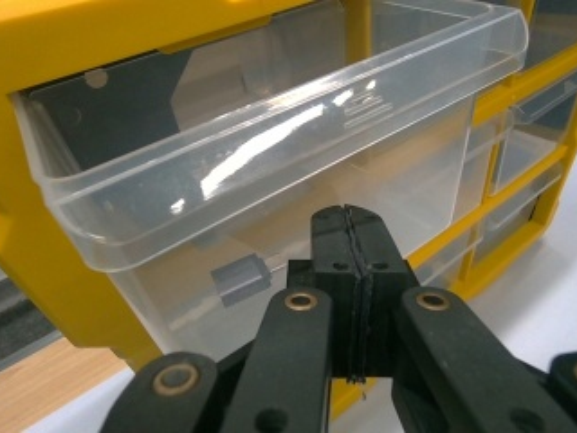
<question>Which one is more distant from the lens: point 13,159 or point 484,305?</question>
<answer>point 484,305</answer>
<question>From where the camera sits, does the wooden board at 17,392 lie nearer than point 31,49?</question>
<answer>no</answer>
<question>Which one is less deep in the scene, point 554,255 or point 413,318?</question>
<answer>point 413,318</answer>
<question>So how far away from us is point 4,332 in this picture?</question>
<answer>~121.0 cm</answer>
